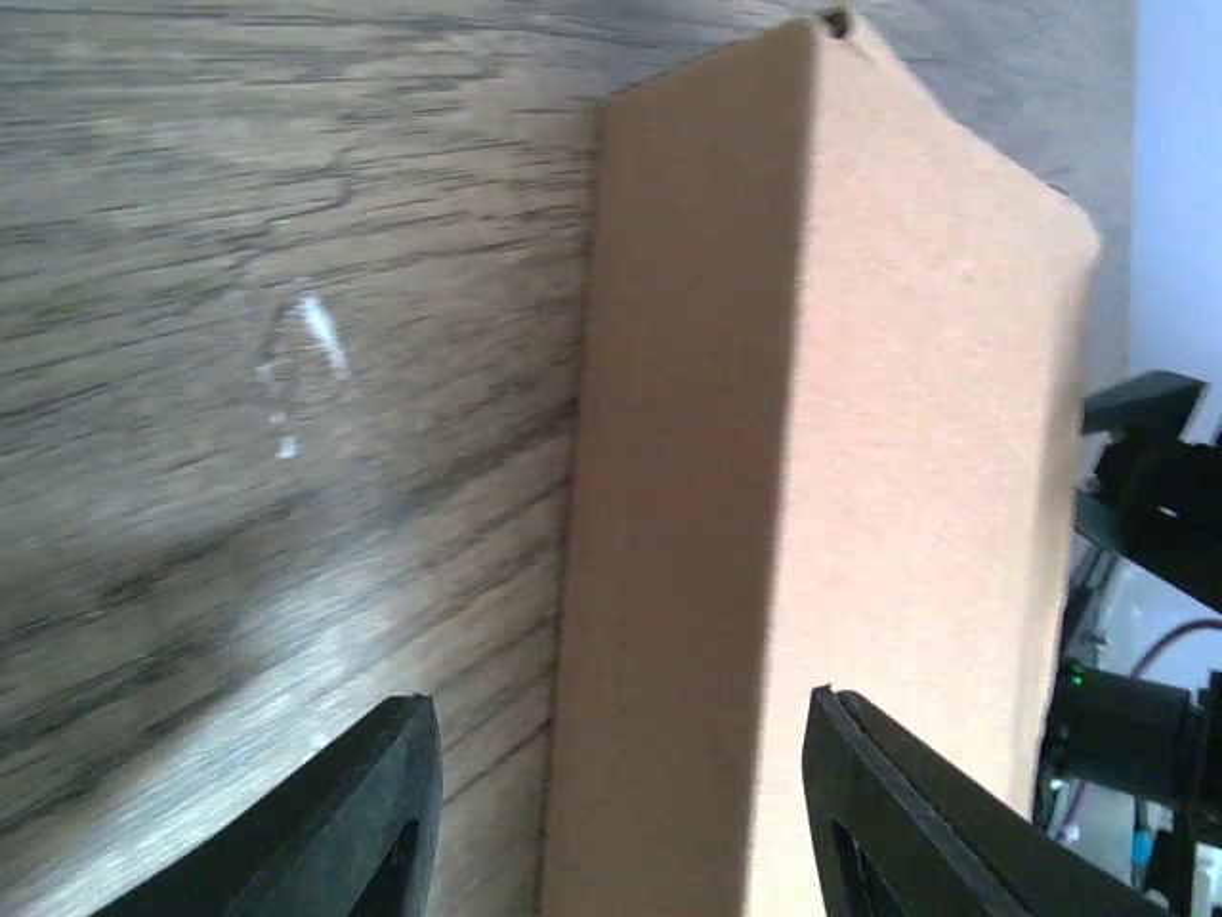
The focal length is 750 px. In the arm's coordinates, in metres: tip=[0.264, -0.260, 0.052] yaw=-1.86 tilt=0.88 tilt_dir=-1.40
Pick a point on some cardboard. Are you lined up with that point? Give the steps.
Cardboard: pixel (833, 390)
Where the gripper would land, going straight down: (425, 658)
Gap right in the picture ≈ 0.043 m
Gap up in the picture ≈ 0.044 m
Picture right, in the arm's axes = (cos(yaw), sin(yaw)) = (cos(-1.86), sin(-1.86)) = (-0.285, -0.958)
Picture up, in the arm's axes = (-sin(yaw), cos(yaw)) = (0.958, -0.285)
Move = gap right × picture right + gap up × picture up = 0.043 × (-0.285, -0.958) + 0.044 × (0.958, -0.285) = (0.030, -0.054) m
Goal = tip + move = (0.264, -0.260) + (0.030, -0.054) = (0.294, -0.314) m
Distance to move = √(0.030² + (-0.054)²) = 0.062 m
Lined up (within 0.02 m)? 0.062 ≥ 0.02, so no
